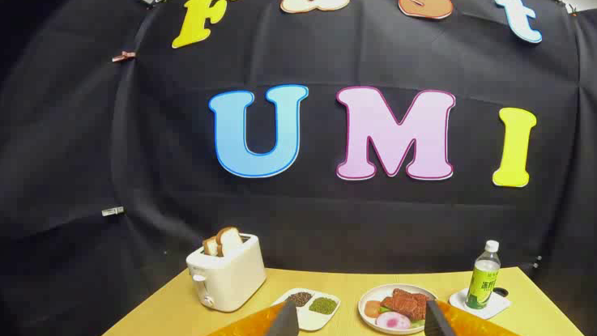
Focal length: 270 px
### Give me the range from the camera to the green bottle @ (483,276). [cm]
About 43.0 centimeters

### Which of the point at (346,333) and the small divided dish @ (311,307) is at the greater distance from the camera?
The small divided dish @ (311,307)

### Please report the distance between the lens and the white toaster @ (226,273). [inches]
About 23.2 inches

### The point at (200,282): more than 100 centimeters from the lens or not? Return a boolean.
False

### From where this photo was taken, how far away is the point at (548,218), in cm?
About 63.1 centimeters

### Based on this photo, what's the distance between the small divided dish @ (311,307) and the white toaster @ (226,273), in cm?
About 23.4 centimeters

